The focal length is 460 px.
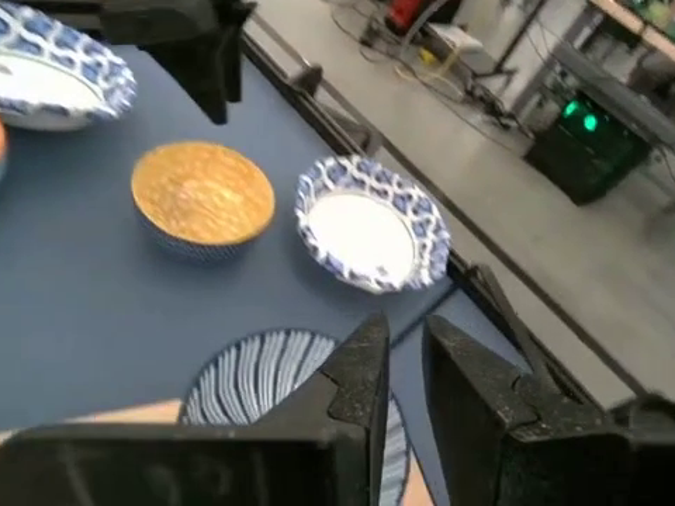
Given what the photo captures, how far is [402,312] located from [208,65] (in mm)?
291

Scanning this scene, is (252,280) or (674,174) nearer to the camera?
(252,280)

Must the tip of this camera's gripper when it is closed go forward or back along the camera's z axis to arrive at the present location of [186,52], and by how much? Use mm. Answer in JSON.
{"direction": "forward", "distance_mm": 202}

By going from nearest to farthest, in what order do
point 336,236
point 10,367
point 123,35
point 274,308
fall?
point 123,35, point 10,367, point 274,308, point 336,236

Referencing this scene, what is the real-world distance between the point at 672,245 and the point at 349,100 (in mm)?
2266

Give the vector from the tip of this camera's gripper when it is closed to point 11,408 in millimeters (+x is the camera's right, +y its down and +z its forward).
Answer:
(-225, 81, 194)

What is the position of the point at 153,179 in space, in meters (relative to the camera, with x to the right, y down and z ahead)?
(-0.165, -0.066, 0.421)

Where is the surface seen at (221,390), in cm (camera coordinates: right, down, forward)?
(-6.0, 7.1, 24.0)

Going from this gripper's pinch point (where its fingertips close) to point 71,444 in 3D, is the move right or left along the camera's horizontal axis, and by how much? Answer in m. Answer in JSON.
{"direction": "left", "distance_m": 0.038}

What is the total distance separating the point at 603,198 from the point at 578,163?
0.424 meters

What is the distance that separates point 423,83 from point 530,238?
129.4 centimetres

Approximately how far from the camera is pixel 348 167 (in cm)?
52.9

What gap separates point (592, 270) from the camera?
228.8 centimetres

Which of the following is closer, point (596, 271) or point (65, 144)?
point (65, 144)

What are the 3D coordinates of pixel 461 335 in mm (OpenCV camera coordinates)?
(25, 16, 89)

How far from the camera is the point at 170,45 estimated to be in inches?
11.58

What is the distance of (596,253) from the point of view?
241.3 centimetres

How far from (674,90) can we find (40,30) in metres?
3.455

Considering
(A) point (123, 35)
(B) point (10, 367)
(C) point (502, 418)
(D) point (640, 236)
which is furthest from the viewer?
(D) point (640, 236)

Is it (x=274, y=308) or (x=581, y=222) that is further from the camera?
(x=581, y=222)

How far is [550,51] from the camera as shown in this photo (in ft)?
8.785

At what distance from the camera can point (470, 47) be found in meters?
3.078

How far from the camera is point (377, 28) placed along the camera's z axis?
3.188 m

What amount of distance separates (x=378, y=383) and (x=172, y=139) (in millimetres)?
488

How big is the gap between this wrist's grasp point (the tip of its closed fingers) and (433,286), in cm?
41.8

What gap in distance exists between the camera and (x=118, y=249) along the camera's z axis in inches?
15.73

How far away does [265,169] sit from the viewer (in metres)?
0.533
